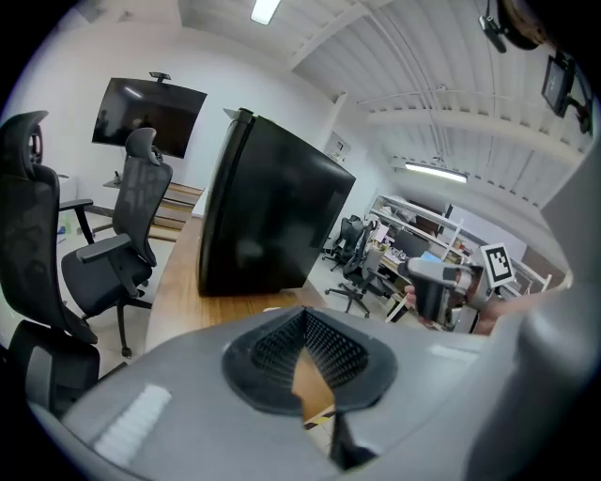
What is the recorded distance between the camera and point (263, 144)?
0.836 ft

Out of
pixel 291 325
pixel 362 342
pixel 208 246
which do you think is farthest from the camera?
pixel 208 246

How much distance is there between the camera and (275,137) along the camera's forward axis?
10.22 inches

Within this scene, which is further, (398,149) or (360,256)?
(398,149)

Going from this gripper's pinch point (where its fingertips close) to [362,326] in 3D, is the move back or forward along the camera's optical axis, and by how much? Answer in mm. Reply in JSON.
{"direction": "back", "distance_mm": 37}

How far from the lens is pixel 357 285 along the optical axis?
5.246 feet

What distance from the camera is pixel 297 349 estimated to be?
94 mm

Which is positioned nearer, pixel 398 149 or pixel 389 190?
pixel 398 149

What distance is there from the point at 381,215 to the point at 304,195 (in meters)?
3.364

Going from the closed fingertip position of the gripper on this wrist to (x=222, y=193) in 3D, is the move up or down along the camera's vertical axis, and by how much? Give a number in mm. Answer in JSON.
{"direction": "up", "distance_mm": 148}

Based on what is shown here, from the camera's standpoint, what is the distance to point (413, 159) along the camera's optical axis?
250.7cm

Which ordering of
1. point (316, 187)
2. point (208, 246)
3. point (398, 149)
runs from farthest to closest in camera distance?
point (398, 149) > point (316, 187) > point (208, 246)

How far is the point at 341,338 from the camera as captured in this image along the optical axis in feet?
0.229

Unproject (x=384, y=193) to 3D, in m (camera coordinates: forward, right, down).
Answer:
(3.330, 2.148, -1.171)

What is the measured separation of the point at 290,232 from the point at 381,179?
11.709 feet

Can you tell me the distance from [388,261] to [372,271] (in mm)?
681

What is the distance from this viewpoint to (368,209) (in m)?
3.232

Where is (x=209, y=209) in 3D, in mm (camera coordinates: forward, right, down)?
(272, -200, -64)

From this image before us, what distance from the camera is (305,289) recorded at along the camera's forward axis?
598mm

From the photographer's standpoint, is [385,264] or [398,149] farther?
[398,149]

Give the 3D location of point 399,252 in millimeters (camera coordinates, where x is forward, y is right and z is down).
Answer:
(2219, 1714, 242)

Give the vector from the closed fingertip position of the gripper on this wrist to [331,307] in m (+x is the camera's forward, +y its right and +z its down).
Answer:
(1.518, 0.354, 0.800)

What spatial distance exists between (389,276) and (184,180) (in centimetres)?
398.7

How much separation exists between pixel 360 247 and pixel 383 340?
1684 millimetres

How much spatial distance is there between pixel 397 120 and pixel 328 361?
2.754 metres

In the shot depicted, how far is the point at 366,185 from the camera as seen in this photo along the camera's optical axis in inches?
110.93

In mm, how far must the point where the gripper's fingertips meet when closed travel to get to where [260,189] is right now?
270
